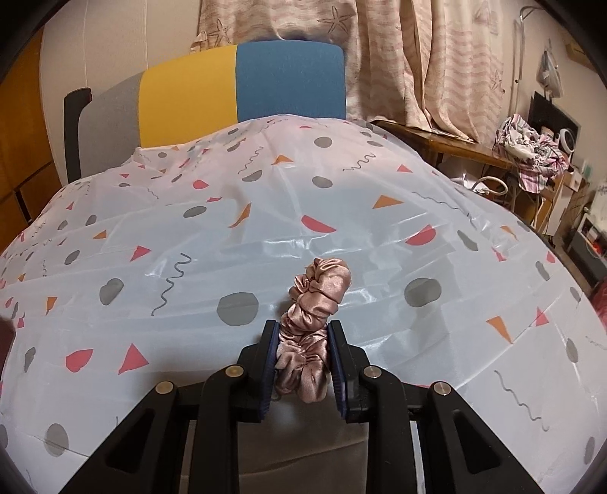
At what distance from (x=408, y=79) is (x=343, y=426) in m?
1.019

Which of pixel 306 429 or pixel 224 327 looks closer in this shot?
pixel 306 429

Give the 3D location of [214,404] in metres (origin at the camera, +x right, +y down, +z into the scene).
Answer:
(-0.027, 0.043, 0.060)

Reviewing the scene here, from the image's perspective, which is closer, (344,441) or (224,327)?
(344,441)

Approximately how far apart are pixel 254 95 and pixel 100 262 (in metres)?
0.696

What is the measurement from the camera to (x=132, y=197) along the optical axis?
0.374 meters

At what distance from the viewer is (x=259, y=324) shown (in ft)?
0.502

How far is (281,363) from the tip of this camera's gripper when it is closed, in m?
0.031

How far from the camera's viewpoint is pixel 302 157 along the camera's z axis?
32.5 centimetres

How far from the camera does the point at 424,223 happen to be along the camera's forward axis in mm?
221

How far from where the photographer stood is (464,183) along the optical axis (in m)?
0.643

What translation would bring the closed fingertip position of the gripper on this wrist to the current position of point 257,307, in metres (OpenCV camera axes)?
(-0.032, -0.006, 0.033)

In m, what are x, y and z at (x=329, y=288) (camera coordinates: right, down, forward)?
(0.013, 0.011, 0.113)

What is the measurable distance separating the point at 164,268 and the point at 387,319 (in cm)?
19.3

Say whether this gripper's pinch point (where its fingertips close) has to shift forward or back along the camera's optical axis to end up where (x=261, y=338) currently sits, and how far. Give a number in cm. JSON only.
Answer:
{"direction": "back", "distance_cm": 3.0}

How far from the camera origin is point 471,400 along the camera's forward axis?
0.324 ft

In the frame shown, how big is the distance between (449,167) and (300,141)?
2.217 ft

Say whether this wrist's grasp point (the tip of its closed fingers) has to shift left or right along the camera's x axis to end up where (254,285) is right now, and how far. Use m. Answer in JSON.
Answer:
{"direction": "left", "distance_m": 0.037}

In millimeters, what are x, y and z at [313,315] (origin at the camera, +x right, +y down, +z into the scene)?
(6, 24, 110)

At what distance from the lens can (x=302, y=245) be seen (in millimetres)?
210

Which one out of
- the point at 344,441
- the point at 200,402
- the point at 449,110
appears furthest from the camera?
the point at 449,110

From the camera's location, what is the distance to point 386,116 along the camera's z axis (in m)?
0.785

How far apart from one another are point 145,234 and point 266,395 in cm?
25.0

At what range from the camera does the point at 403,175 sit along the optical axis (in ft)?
0.976

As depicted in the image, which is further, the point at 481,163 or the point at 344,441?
the point at 481,163

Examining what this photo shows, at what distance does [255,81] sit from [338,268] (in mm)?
782

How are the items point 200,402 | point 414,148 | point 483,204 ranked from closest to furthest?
1. point 200,402
2. point 483,204
3. point 414,148
